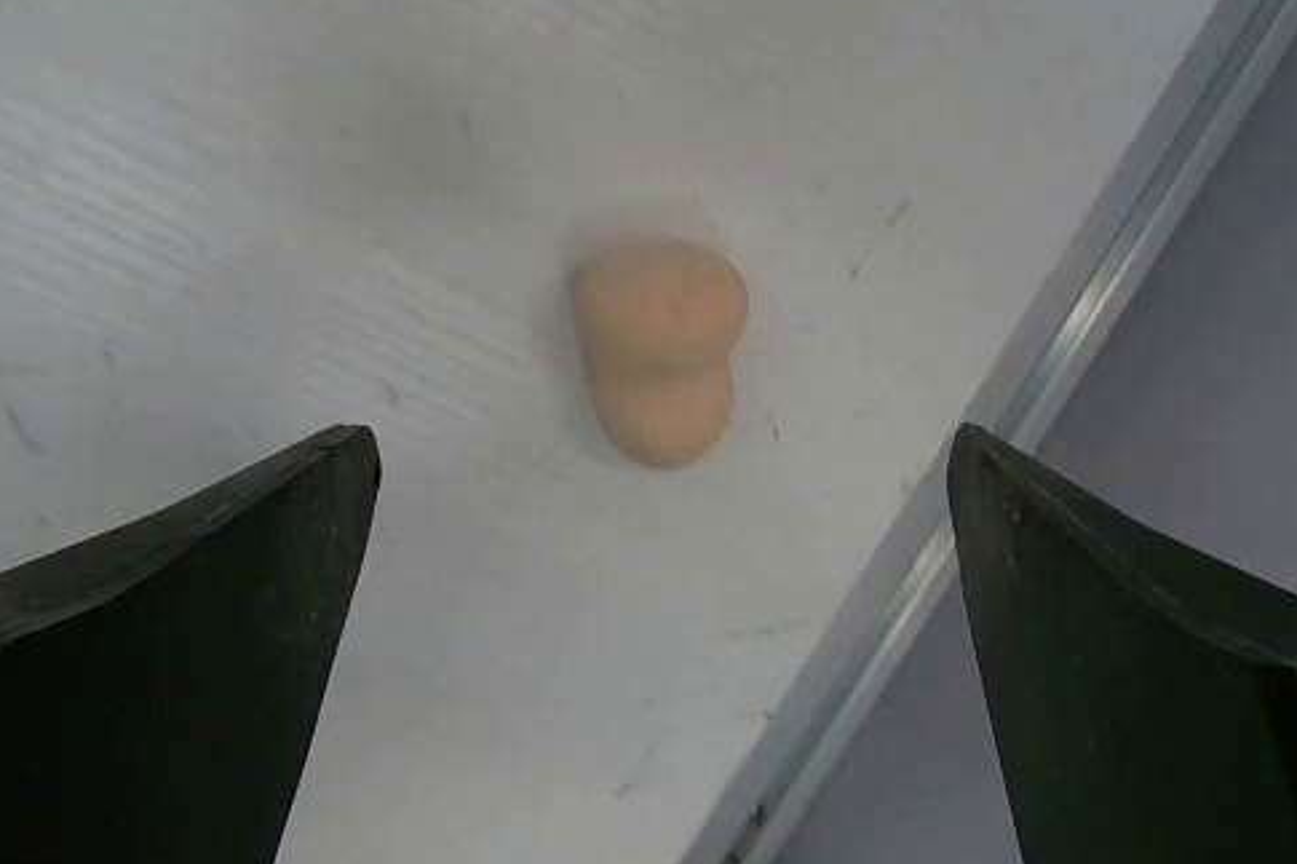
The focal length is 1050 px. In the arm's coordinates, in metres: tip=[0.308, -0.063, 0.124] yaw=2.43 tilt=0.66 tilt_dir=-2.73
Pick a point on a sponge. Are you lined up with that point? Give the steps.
Sponge: at (659, 351)
Spot straight below the gripper: (533, 272)
Error right in the picture ≈ 0.020 m
Error up in the picture ≈ -0.011 m
Picture right, in the arm's axes = (cos(yaw), sin(yaw)) = (cos(2.43), sin(2.43)) = (-0.757, 0.653)
Picture up, in the arm's axes = (-sin(yaw), cos(yaw)) = (-0.653, -0.757)
Move = error right * picture right + error up * picture up = 0.020 * (-0.757, 0.653) + (-0.011) * (-0.653, -0.757) = (-0.008, 0.021) m
Goal = tip + move = (0.308, -0.063) + (-0.008, 0.021) = (0.300, -0.042) m
Distance to move = sqrt((-0.008)^2 + 0.021^2) = 0.022 m
Lined up (within 0.02 m)? 0.022 >= 0.02, so no
